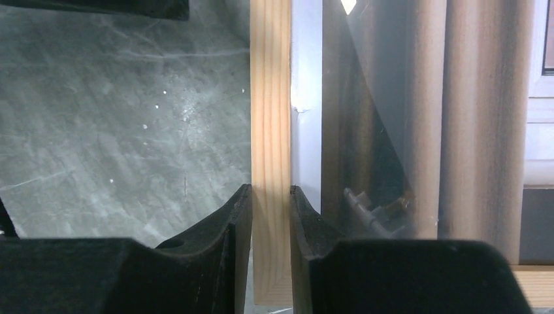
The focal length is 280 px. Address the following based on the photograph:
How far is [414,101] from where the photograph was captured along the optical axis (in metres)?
0.15

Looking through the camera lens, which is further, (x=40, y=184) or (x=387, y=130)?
(x=40, y=184)

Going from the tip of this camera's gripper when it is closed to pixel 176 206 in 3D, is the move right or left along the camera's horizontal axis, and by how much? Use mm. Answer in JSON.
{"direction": "left", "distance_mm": 65}

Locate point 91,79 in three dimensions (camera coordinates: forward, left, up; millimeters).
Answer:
(180, 123, 49)

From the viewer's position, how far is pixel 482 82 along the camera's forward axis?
15.0cm

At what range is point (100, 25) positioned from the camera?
0.576 feet

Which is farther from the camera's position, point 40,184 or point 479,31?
point 40,184

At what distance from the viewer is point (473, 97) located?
15.1 cm

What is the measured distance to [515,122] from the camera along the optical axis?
0.15 m

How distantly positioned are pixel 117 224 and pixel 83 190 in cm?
3.2

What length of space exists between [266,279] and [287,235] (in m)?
0.03

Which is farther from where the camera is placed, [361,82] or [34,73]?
[34,73]

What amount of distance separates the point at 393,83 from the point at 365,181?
2.21 inches

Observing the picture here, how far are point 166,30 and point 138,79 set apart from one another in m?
0.04

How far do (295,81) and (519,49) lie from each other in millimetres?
119

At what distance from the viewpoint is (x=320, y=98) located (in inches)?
5.87

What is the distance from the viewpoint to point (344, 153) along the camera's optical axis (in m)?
0.16

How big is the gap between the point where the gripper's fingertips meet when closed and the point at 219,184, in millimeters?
50

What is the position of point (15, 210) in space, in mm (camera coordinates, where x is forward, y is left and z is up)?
(196, 187, -39)

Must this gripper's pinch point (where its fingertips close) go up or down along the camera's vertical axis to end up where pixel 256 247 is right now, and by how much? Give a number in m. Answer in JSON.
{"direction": "down", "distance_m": 0.028}

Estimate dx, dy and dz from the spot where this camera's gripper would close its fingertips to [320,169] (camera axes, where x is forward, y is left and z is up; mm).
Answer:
(4, -26, 11)

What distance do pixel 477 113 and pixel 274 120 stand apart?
111mm

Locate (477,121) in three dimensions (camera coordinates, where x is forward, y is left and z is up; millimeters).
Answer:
(152, -106, 19)

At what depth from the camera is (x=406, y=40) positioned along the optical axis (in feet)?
0.50

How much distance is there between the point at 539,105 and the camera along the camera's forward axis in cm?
15.2
